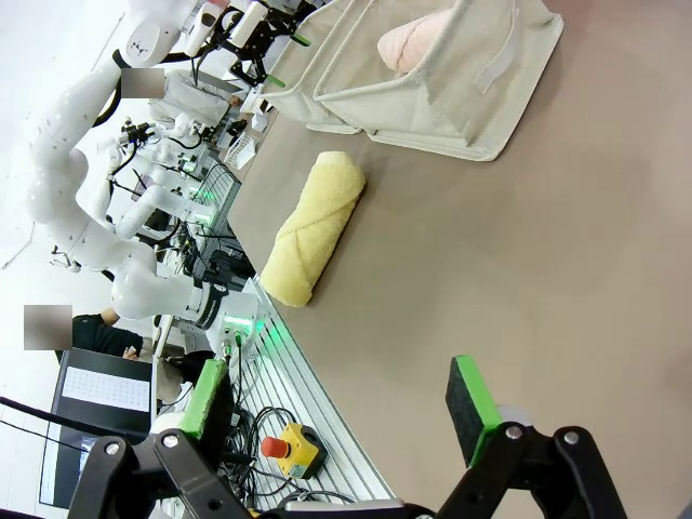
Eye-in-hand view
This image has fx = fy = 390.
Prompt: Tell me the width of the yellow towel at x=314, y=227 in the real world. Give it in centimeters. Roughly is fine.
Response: 8 centimeters.

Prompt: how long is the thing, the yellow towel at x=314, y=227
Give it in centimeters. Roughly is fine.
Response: 22 centimeters.

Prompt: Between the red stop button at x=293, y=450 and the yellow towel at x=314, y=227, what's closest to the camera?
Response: The yellow towel.

